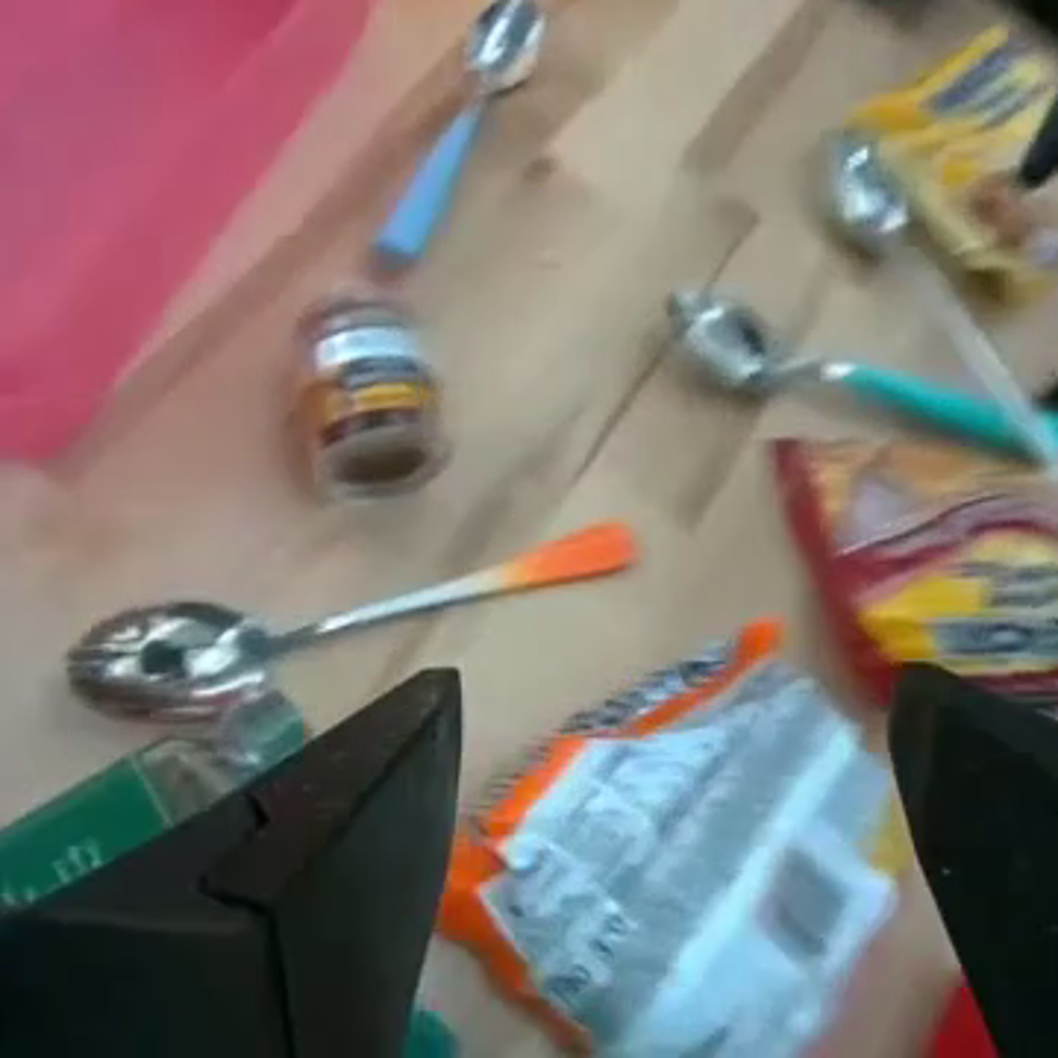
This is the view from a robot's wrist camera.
[INFO] approx. length of the small spice jar at (365,412): 0.062m
[INFO] measured depth of the light blue handle at (412,221): 0.334m
[INFO] farther from lens, the yellow packet at (953,121) or the small spice jar at (365,412): the yellow packet
[INFO] required jaw opening for the small spice jar at (365,412): 0.042m
